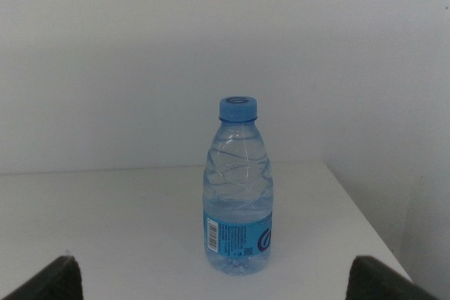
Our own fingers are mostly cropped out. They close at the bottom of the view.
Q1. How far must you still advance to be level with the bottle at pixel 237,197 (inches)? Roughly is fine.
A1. Approx. 10 in.

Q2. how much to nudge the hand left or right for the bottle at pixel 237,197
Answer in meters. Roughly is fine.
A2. Probably 0.03 m to the right.

